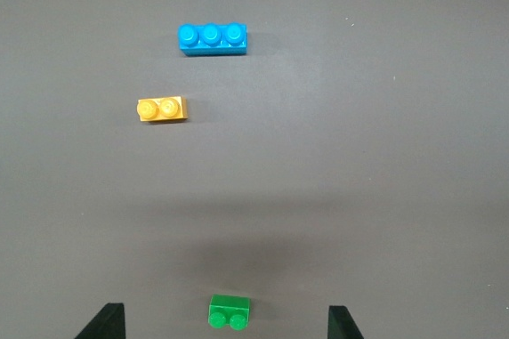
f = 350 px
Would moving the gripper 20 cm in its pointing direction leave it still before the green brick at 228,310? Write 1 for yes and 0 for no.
1

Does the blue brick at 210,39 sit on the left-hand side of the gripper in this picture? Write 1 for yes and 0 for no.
1

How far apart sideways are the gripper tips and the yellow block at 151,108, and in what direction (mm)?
Just about 133 mm left.

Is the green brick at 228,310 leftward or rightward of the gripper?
Confirmed: left.

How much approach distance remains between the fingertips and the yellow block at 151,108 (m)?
0.347 m or so.

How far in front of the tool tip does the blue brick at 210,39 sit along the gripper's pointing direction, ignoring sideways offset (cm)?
Roughly 32.9 cm ahead of the tips.

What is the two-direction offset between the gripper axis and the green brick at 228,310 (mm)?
It's 25 mm left and 173 mm down in the gripper's frame.

